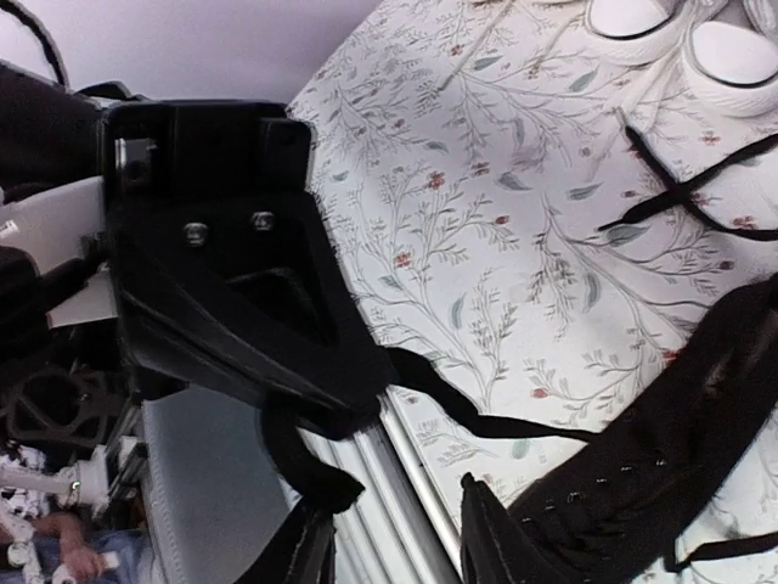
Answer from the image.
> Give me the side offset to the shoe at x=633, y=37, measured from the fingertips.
Right 17.4 cm
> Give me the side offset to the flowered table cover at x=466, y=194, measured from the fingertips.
Right 6.2 cm
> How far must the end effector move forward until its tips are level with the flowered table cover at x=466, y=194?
27.4 cm
